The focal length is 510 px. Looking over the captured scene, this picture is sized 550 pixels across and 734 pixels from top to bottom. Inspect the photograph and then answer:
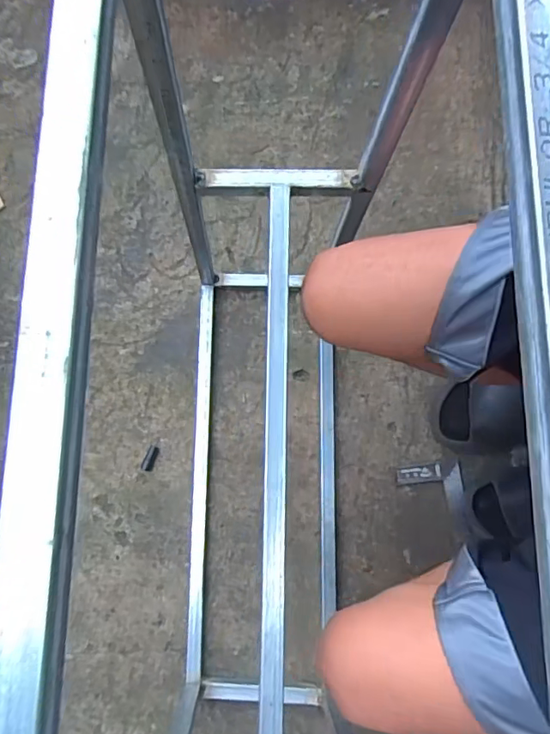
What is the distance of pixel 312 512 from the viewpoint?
75.6 centimetres

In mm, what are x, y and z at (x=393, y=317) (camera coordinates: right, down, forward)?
(108, -46, 473)

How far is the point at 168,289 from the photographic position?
0.80 meters

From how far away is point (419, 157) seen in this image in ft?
2.84

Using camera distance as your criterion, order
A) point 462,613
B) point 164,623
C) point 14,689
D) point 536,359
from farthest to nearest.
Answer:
point 164,623, point 462,613, point 536,359, point 14,689

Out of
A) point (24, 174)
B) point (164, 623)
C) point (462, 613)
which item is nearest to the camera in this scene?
point (462, 613)

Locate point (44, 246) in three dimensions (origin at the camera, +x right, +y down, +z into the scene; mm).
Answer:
(-84, -44, 180)

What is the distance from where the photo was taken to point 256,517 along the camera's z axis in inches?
29.58

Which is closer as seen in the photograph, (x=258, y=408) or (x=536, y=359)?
(x=536, y=359)

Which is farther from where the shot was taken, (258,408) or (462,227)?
(258,408)

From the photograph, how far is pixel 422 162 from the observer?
2.840 ft

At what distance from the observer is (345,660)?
45.6 cm

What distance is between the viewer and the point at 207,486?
75.1 cm

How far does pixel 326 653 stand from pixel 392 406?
1.314ft

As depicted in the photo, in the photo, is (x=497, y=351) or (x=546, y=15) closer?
(x=546, y=15)

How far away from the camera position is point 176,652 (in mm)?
709

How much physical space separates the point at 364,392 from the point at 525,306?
0.60 meters

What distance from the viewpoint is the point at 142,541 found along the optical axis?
0.73 m

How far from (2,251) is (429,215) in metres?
0.70

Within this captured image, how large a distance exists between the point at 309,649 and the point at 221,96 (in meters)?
0.89

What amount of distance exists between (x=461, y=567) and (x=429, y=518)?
31.0 centimetres

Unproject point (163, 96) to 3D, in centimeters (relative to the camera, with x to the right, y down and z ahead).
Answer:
(-8.5, -20.6, 38.0)

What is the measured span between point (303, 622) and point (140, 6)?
0.73 metres
